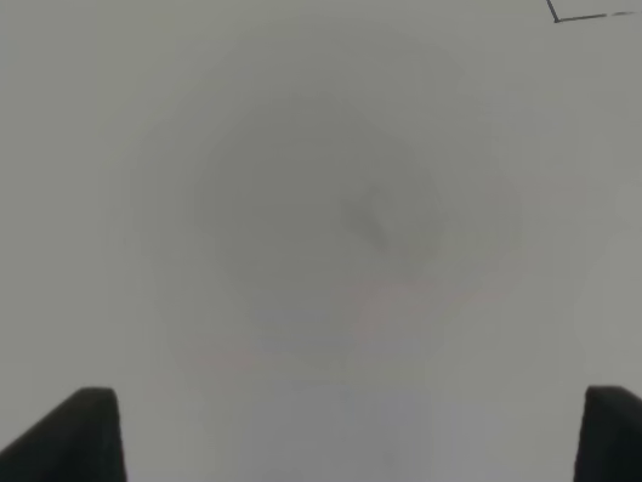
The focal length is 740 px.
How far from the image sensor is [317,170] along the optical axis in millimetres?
448

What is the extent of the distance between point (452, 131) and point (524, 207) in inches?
2.75

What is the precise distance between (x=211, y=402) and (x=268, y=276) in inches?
3.00

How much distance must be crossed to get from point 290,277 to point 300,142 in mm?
98

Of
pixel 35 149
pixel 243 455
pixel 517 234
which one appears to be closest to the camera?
pixel 243 455

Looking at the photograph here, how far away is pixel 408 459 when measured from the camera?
349 mm

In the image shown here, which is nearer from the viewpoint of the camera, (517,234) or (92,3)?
(517,234)

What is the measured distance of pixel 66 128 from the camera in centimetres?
47.6

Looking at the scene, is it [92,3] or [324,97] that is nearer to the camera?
[324,97]

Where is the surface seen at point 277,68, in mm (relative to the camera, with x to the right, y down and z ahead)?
(-30, -117, 500)

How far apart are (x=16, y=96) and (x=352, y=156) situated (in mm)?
229

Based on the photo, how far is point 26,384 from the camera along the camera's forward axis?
14.89 inches

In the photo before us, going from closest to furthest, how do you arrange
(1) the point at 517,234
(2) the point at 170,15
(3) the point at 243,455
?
(3) the point at 243,455, (1) the point at 517,234, (2) the point at 170,15

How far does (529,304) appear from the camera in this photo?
391mm

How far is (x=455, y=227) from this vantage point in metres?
0.420

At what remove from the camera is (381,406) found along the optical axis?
14.32 inches

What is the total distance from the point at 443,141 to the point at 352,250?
0.323 ft

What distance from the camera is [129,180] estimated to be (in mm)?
450

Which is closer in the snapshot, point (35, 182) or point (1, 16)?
point (35, 182)

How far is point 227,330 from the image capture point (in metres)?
0.390

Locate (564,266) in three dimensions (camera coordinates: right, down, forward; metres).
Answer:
(0.133, 0.014, 0.403)

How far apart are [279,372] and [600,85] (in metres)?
0.281

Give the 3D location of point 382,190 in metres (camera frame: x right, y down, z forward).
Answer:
(0.037, -0.030, 0.438)
